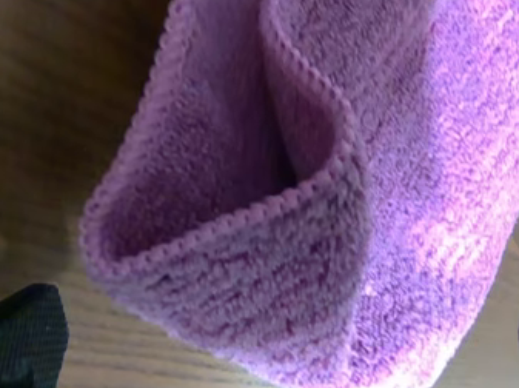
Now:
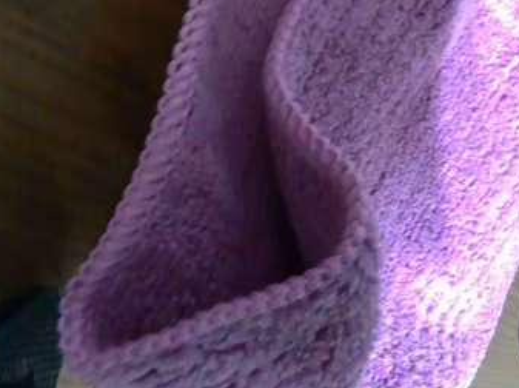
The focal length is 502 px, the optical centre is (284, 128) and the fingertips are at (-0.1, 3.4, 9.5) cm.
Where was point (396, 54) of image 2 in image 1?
[388, 4]
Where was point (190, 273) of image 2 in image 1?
[194, 197]
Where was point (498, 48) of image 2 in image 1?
[491, 2]
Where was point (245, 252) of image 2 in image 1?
[246, 184]
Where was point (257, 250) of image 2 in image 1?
[257, 184]
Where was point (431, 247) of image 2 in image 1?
[429, 194]
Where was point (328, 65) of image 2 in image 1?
[322, 13]
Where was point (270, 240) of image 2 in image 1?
[269, 177]
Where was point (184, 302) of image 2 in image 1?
[190, 224]
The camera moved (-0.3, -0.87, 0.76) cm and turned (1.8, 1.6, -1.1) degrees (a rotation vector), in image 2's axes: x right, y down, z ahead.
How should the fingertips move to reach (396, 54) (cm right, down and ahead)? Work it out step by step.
Same point in image 1: (388, 4)
Lens distortion: small
Without the rotation = (388, 4) rotated by (-1.8, -1.6, 1.1) degrees = (375, 23)
Parallax in y = 23 − 54 = -31 px
Pixels from centre = 23 − 128 = -105 px
Depth = (focal length × move down − pixels from centre × move ahead) ÷ parallax = (502 × (-0.87) − (-105) × 0.76) ÷ (-31) = (-436.74 − (-79.8)) ÷ (-31) = -356.94 ÷ (-31) = 11.5 cm
Right of the camera = (x − centre x) × depth ÷ focal length = (396 − 284) × 11.5 ÷ 502 = 2.6 cm
Down from the camera = (y − centre y) × depth ÷ focal length = (54 − 128) × 11.5 ÷ 502 = -1.7 cm
From the fingertips = (right, down, depth) − fingertips = (2.6, -1.7, 11.5) − (-0.1, 3.4, 9.5) = (2.7, -5.1, 2.0) cm
If I closed now, would that point be between the fingertips? no
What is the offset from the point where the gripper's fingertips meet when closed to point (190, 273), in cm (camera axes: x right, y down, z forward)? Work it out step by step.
Same point in image 1: (194, 197)
Lens distortion: small
Without the rotation = (194, 197) rotated by (-1.8, -1.6, 1.1) degrees = (178, 212)
Parallax in y = 212 − 273 = -61 px
Pixels from centre = 212 − 128 = 84 px
Depth = (focal length × move down − pixels from centre × move ahead) ÷ parallax = (502 × (-0.87) − 84 × 0.76) ÷ (-61) = (-436.74 − 63.84) ÷ (-61) = -500.58 ÷ (-61) = 8.2 cm
Right of the camera = (x − centre x) × depth ÷ focal length = (190 − 284) × 8.2 ÷ 502 = -1.5 cm
Down from the camera = (y − centre y) × depth ÷ focal length = (273 − 128) × 8.2 ÷ 502 = 2.4 cm
From the fingertips = (right, down, depth) − fingertips = (-1.5, 2.4, 8.2) − (-0.1, 3.4, 9.5) = (-1.4, -1.0, -1.3) cm
If I closed now, would that point be between the fingertips? maybe
